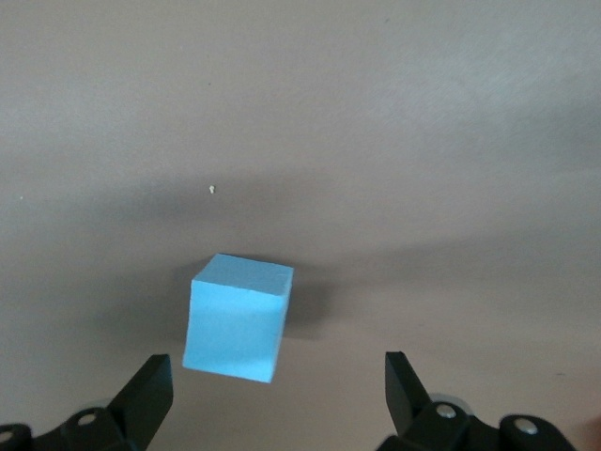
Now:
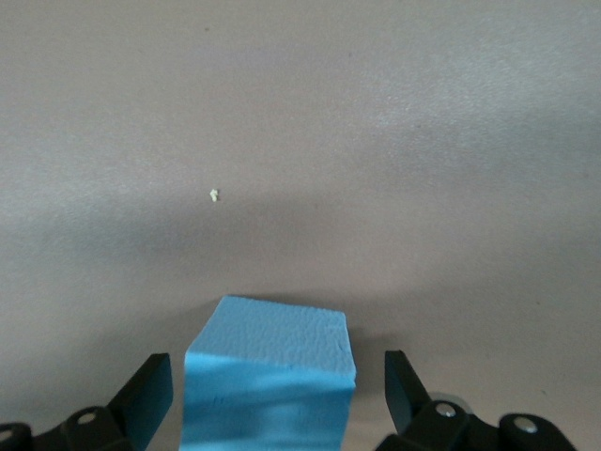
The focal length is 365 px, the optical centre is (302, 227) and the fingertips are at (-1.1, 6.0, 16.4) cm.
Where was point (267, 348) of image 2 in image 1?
[237, 282]
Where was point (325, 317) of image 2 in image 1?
[279, 269]
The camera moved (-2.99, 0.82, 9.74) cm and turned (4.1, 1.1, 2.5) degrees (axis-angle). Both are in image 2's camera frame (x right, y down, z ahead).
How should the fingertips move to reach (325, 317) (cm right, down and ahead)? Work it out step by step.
In image 1: (279, 269)
Lens distortion: small
Without the rotation = (279, 269) rotated by (-4.1, -1.1, -2.5) degrees = (274, 297)
Shift in x = 274 − 325 = -51 px
Pixels from centre = 274 − 302 = -28 px
Depth = (focal length × move right − pixels from centre × move ahead) / shift = (365 × (-2.99) − (-28) × 9.74) / (-51) = (-1091.35 − (-272.72)) / (-51) = -818.63 / (-51) = 16.1 cm
Right of the camera = (x − centre x) × depth / focal length = (325 − 302) × 16.1 / 365 = 1.0 cm
Down from the camera = (y − centre y) × depth / focal length = (317 − 227) × 16.1 / 365 = 4.0 cm
From the fingertips = (right, down, depth) − fingertips = (1.0, 4.0, 16.1) − (-1.1, 6.0, 16.4) = (2.1, -2.0, -0.3) cm
Between the fingers? no
